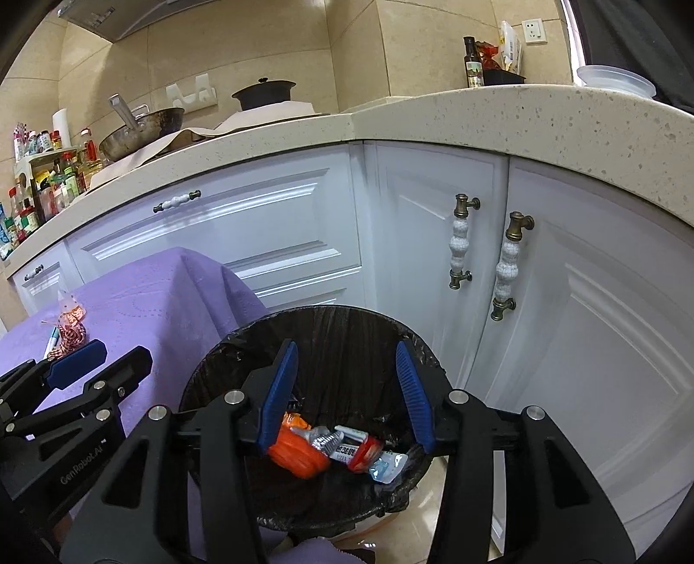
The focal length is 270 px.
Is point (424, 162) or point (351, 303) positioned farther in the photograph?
point (351, 303)

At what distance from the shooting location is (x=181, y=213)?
49.1 centimetres

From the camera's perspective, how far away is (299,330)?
13.69 inches

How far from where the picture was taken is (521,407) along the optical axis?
249 millimetres

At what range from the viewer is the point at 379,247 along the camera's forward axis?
0.63 m

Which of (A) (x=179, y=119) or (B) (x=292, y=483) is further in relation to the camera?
(A) (x=179, y=119)

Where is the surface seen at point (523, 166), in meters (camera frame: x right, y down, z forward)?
(0.157, -0.102, 0.186)

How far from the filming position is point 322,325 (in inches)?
13.52

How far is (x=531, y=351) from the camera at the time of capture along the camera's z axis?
0.757 feet

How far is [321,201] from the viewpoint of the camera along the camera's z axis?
57.7cm

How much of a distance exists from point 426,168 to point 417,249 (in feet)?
0.47

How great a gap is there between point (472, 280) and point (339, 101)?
0.96 meters

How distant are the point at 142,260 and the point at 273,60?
3.054 feet

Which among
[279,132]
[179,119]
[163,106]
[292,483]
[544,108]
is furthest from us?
[163,106]

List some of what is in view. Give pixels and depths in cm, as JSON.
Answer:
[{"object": "black bin", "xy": [219, 350], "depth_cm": 29.5}]

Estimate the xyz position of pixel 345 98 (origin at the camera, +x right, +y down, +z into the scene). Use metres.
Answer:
(-0.011, -0.689, 0.849)

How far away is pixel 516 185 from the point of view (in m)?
0.20
